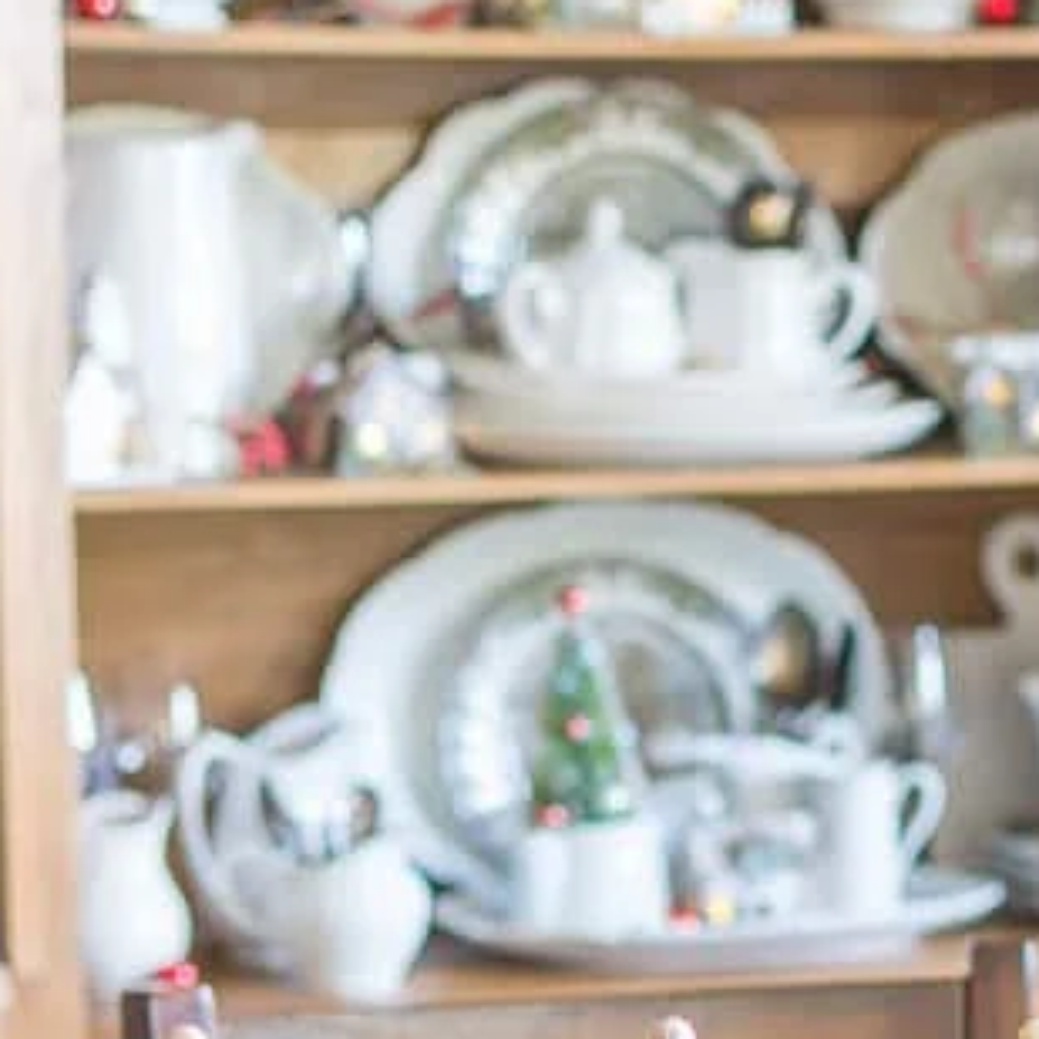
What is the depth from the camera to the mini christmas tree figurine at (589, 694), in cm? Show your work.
Edges: (581, 587), (580, 825)
Physical size across the line of sight ≈ 16.6 cm
Apparent size = sqrt((581 - 580)^2 + (825 - 587)^2) = 238 px
Focal length ≈ 4240 px
Depth = focal length * physical size / apparent size = 4240 * 16.6 / 238 = 295.7 cm
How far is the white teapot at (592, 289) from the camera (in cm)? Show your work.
Edges: (497, 309), (682, 308)
Physical size across the line of sight ≈ 12.9 cm
Apparent size = sqrt((682 - 497)^2 + (309 - 308)^2) = 185 px
Depth = focal length * physical size / apparent size = 4240 * 12.9 / 185 = 295.7 cm
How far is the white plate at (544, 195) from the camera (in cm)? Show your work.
Edges: (363, 295), (762, 128)
Physical size across the line of sight ≈ 31.3 cm
Apparent size = sqrt((762 - 363)^2 + (295 - 128)^2) = 433 px
Depth = focal length * physical size / apparent size = 4240 * 31.3 / 433 = 306.5 cm
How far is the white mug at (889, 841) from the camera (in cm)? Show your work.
Edges: (877, 758), (877, 921)
Physical size across the line of sight ≈ 11.5 cm
Apparent size = 921 - 758 = 163 px
Depth = focal length * physical size / apparent size = 4240 * 11.5 / 163 = 299.1 cm
